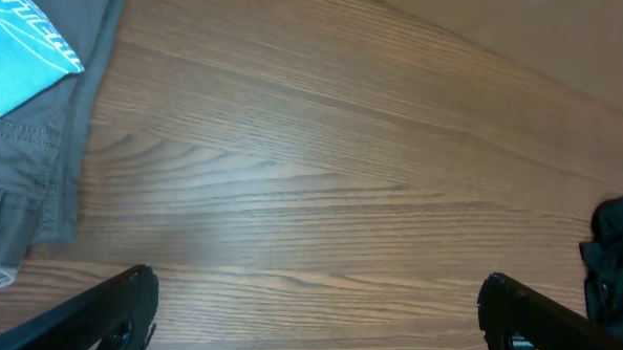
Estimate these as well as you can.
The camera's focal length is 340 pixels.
### What's the approach-axis offset to the grey trousers at x=34, y=138 from the fingertips?
Options: 16.1 inches | 5.7 inches | 9.6 inches
5.7 inches

### gripper to the grey trousers at x=34, y=138: go left or go right?
Options: left | right
left

